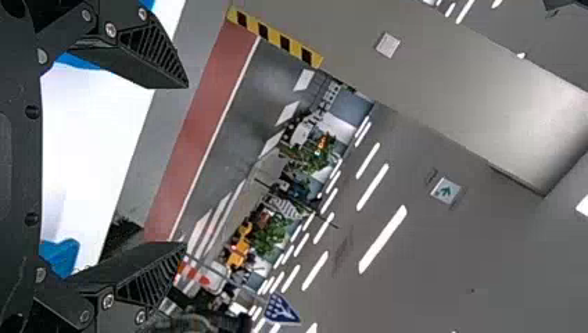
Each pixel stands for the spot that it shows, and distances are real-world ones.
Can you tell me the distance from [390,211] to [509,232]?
109.86 inches

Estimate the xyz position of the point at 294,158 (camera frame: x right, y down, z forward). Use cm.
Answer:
(0.8, -20.0, 924.7)

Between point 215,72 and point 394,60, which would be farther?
point 215,72

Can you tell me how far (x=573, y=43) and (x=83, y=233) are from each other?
3963 mm

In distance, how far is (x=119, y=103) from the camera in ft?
1.68

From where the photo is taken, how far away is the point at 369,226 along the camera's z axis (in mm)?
5558

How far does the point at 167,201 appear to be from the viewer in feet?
11.75

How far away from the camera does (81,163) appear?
0.50 m

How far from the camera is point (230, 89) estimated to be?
341.8 centimetres

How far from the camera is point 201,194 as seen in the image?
4502 millimetres

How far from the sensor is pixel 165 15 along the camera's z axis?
49.7cm

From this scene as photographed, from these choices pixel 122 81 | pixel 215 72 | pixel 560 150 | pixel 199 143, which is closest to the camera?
pixel 122 81

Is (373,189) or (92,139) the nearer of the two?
(92,139)

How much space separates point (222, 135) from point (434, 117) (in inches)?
104.47

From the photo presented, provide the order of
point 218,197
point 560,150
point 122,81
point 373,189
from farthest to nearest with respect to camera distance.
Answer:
point 373,189 > point 218,197 > point 560,150 > point 122,81

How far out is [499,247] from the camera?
226.2 centimetres

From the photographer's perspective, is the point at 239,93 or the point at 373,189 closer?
the point at 239,93

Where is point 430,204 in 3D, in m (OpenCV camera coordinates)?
(1.710, 0.494, 3.757)

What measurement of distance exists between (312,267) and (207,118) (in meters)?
5.67

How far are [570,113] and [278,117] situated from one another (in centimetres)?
539.9

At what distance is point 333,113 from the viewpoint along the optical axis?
1503.8 cm

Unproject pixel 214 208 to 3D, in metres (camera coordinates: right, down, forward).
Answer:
(-1.532, 0.831, 5.735)

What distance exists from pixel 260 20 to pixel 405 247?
3.10 metres
